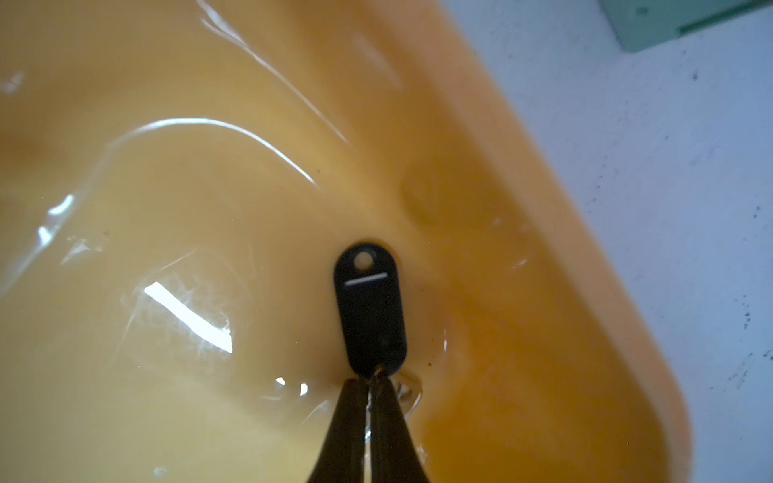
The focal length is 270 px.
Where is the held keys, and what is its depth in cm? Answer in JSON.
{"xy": [371, 308], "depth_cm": 9.7}
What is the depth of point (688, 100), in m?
0.112
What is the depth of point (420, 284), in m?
0.101
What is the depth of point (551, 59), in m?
0.094
